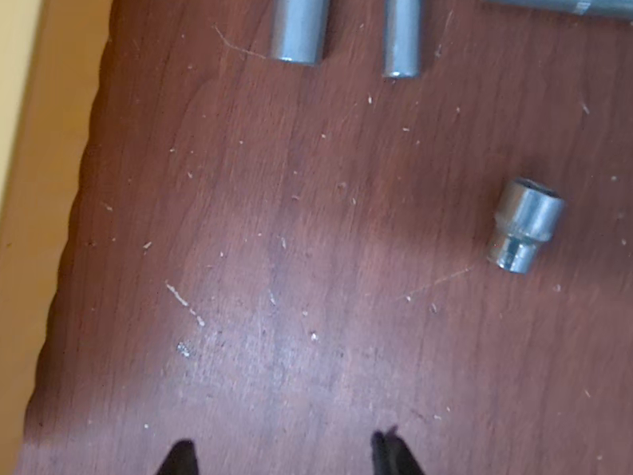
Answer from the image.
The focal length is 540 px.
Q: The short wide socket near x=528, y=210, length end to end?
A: 2.4 centimeters
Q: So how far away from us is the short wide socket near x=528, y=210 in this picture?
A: 14.4 centimeters
